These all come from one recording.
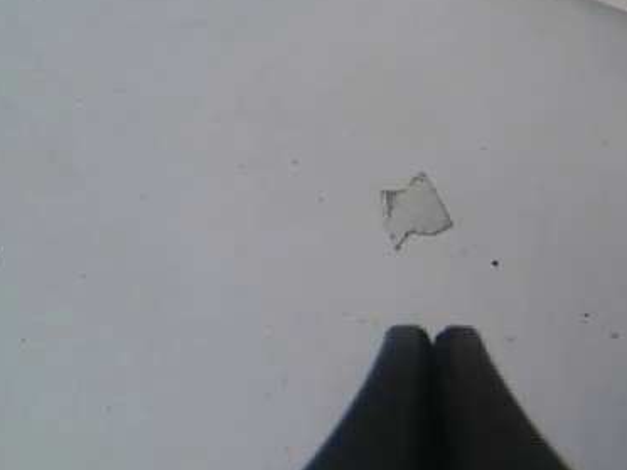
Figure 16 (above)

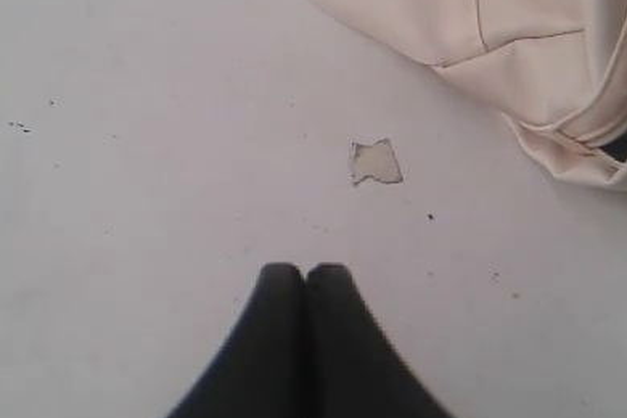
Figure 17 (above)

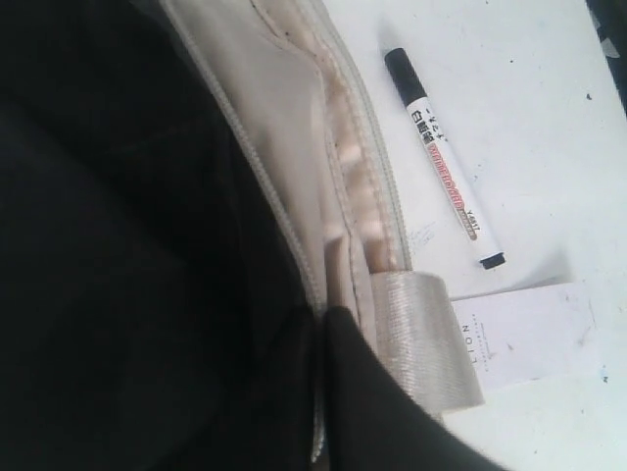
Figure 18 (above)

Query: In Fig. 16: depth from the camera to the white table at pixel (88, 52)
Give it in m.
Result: The camera is 0.303 meters from the white table at pixel (88, 52).
